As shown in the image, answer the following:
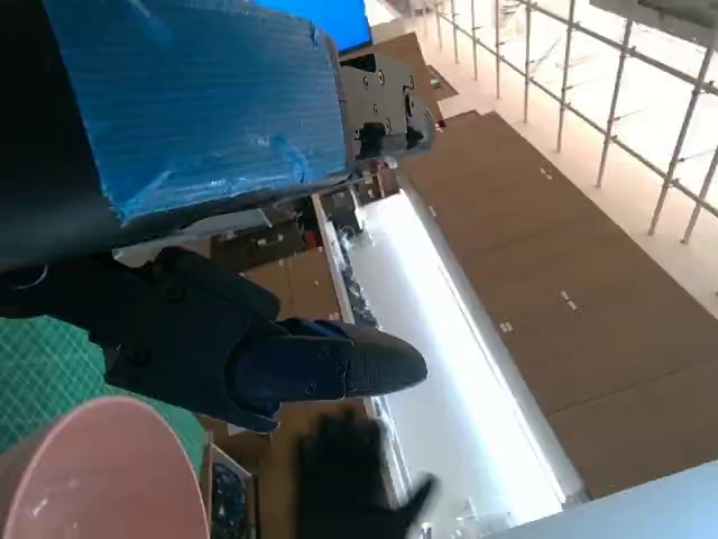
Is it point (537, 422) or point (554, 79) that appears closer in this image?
point (537, 422)

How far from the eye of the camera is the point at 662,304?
1.855m

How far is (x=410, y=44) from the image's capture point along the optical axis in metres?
3.602

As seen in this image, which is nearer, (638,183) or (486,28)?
(638,183)

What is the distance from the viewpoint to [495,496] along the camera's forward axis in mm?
1737

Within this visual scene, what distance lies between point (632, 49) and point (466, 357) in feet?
7.189

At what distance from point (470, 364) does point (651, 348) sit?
0.764 m

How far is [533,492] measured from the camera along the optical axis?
5.600ft

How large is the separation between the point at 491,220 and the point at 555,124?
1458 mm

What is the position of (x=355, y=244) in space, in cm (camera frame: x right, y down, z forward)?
(-1.7, -19.1, 300.9)

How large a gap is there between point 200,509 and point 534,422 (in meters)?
1.677

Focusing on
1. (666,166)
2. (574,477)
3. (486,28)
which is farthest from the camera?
(486,28)

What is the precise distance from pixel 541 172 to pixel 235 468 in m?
2.267

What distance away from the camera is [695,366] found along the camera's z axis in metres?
1.655

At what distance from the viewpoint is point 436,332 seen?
2364 millimetres

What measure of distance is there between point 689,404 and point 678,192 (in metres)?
1.520

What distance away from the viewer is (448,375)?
7.108 ft

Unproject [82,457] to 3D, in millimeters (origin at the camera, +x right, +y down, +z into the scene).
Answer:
(-204, 137, 323)

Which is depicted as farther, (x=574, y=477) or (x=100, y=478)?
(x=574, y=477)

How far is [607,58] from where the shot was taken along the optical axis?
290.0cm

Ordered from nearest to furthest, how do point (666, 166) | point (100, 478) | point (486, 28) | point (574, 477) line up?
point (100, 478)
point (574, 477)
point (666, 166)
point (486, 28)

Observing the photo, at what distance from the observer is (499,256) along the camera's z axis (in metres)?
2.295

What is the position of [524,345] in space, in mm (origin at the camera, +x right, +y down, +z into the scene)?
(736, 322, 1936)
